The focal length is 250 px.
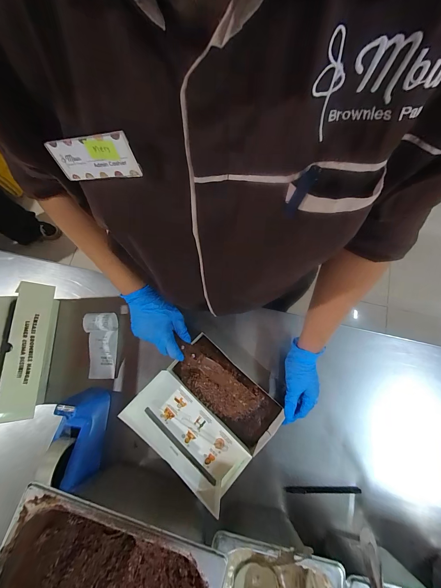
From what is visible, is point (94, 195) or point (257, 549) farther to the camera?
point (257, 549)

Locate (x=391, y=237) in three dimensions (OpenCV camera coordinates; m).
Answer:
(0.201, -0.067, 0.289)

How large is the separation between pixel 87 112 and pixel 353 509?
2.257 ft

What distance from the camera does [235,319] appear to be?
553mm

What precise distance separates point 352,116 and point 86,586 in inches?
26.53

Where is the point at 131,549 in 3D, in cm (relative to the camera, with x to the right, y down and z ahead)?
(-14.1, 40.4, 39.0)

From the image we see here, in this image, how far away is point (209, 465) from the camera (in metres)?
0.43

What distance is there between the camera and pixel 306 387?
1.459 feet

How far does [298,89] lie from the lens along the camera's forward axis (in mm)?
141

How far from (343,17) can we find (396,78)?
1.63 inches

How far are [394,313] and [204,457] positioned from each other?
1.88m

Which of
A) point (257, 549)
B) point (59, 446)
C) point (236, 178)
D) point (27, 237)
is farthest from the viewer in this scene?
point (27, 237)

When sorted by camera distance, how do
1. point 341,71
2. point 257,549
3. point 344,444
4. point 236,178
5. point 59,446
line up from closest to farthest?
1. point 341,71
2. point 236,178
3. point 257,549
4. point 59,446
5. point 344,444

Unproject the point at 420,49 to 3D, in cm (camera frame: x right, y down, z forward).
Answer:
(10.0, -12.2, 12.3)

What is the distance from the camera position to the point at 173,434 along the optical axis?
448 millimetres

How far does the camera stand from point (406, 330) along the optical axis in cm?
170.8

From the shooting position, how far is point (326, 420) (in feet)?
1.63

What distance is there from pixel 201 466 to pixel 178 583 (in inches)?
5.80

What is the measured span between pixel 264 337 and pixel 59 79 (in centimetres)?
49.2

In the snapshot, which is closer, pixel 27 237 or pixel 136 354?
pixel 136 354

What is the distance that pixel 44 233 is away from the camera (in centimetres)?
143.3

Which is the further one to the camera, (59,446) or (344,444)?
(344,444)

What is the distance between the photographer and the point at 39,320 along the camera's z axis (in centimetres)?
42.6
